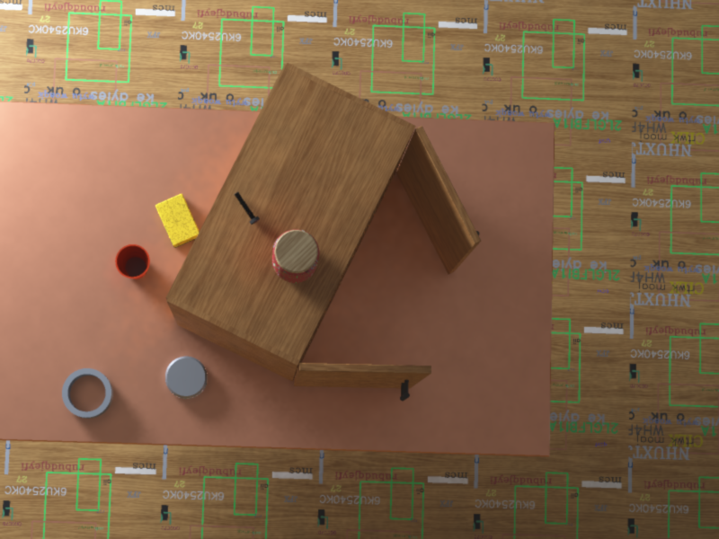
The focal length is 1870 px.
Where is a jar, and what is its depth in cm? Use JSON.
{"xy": [295, 256], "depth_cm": 324.7}
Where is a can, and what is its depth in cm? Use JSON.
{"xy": [186, 377], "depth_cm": 378.8}
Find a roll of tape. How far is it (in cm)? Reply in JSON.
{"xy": [71, 382], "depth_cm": 376.5}
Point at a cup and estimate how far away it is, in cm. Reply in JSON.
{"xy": [132, 261], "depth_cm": 384.1}
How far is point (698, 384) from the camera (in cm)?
452.3
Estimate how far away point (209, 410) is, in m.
3.817
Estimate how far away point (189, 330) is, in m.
3.820
